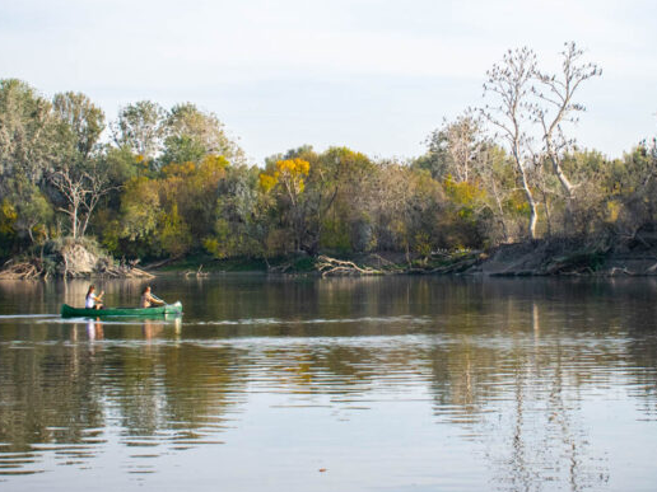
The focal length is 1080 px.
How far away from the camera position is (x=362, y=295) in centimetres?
6007

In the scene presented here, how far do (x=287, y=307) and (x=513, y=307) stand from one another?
10.8 m

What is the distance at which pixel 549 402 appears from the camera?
66.8ft

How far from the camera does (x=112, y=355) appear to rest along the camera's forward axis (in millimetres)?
30769

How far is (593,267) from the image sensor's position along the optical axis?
74.7m

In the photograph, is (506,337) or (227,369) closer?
(227,369)

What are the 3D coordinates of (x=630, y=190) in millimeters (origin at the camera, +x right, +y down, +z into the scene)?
(20518, -3782, 72456)

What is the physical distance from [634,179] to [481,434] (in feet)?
195

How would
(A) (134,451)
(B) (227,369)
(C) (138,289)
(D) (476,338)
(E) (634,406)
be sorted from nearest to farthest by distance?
1. (A) (134,451)
2. (E) (634,406)
3. (B) (227,369)
4. (D) (476,338)
5. (C) (138,289)

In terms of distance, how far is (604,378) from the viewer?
2340 centimetres

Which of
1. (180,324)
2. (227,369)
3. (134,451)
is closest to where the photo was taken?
(134,451)

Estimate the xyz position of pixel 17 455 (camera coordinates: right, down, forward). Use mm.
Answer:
(-4584, 3085, 16437)

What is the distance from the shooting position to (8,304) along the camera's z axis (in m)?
57.6

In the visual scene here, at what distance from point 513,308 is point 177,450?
31.2 metres

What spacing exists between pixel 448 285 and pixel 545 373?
45.5m

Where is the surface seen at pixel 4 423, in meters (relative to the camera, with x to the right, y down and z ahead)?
(-5.58, 3.06, 19.20)

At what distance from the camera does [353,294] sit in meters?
61.9

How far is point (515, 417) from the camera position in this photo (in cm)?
1887

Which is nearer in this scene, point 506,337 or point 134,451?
point 134,451

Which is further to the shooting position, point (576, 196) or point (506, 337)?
point (576, 196)

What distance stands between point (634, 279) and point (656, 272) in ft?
8.16

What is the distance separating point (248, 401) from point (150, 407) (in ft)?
6.23

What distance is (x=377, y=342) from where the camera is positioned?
3261cm
